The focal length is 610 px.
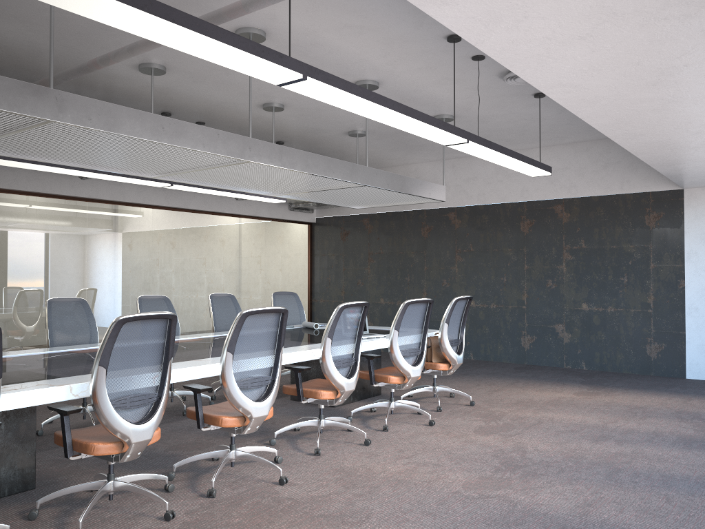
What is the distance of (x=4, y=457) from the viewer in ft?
12.3

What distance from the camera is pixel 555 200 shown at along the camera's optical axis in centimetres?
926

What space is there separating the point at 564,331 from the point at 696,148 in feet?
13.4

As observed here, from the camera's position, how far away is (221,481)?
406 cm

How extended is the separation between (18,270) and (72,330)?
2.64 m

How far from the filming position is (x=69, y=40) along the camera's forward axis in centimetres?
515

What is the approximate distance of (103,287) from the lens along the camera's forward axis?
8.62 m

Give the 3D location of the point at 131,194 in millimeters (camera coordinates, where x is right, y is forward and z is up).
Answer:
(-3200, 8854, 1013)

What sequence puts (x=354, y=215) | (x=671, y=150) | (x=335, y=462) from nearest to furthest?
1. (x=335, y=462)
2. (x=671, y=150)
3. (x=354, y=215)

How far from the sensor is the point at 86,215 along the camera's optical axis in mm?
8429

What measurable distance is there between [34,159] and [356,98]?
2823mm

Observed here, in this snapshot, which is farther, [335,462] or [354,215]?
[354,215]

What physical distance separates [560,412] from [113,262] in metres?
6.28

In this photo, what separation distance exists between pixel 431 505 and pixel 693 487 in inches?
69.3

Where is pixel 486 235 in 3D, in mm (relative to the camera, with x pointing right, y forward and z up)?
(2177, 9925, 464)

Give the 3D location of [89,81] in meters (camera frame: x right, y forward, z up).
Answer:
(-2.69, 6.23, 1.87)

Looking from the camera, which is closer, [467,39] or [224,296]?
[467,39]

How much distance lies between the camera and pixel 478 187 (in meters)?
10.0

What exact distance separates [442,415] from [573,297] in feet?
13.2

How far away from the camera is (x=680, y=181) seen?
7.57 meters

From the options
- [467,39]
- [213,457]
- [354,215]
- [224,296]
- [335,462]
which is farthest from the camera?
[354,215]

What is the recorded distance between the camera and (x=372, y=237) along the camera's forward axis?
1130cm

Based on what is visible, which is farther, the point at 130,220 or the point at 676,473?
the point at 130,220
